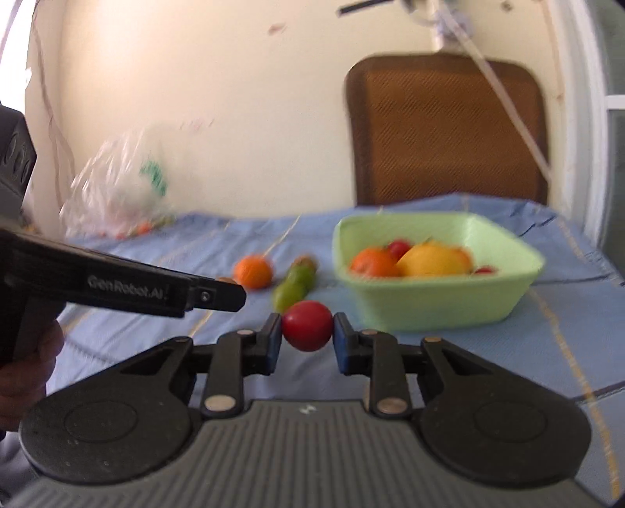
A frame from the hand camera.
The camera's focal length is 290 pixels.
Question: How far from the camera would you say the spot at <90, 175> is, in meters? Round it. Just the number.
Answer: 0.51

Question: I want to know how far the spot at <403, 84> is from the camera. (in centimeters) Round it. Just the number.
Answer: 40

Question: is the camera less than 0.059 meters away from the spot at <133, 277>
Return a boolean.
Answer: false

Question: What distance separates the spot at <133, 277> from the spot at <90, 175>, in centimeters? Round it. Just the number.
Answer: 62

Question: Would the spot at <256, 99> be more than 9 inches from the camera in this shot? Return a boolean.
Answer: true

